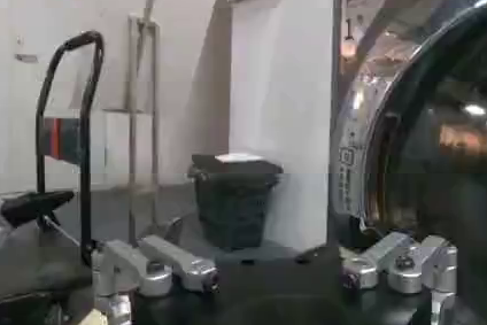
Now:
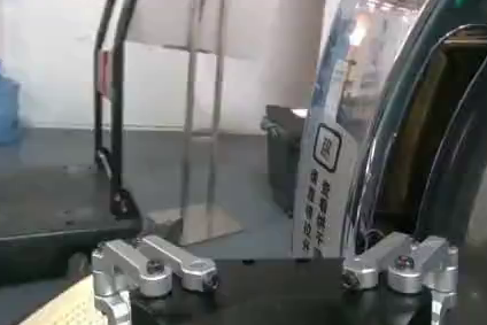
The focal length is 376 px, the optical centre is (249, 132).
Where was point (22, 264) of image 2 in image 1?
[3, 324]
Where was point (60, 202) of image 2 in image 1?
[24, 263]
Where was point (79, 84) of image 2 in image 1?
out of view
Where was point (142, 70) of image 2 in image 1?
hidden
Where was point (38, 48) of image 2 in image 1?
out of view
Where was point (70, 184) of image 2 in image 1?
[24, 247]
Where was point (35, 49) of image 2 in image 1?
out of view
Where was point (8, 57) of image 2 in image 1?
out of view
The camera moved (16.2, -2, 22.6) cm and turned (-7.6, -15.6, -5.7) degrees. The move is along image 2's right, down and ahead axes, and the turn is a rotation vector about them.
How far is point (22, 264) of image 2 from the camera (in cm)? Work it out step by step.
Match in image 1: (3, 324)
Lens distortion: too large to triangulate
Estimated depth ~ 86.8 cm
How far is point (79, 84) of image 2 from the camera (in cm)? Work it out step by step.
Match in image 1: out of view, so can't triangulate
Estimated depth ~ 282.5 cm
